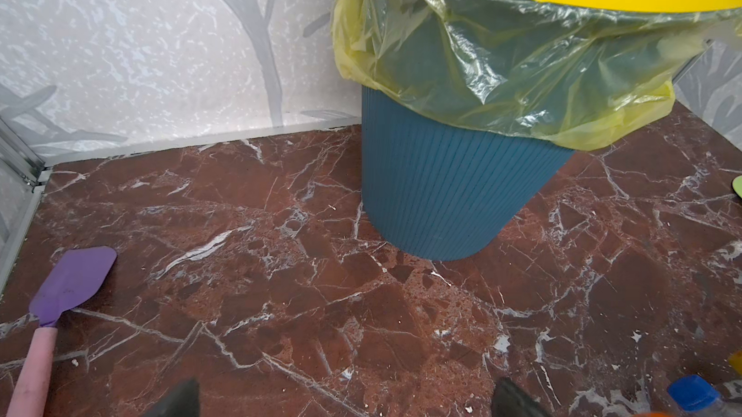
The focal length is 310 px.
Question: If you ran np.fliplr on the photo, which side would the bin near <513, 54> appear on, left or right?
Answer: Left.

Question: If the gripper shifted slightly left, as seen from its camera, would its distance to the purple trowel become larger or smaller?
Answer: Smaller.

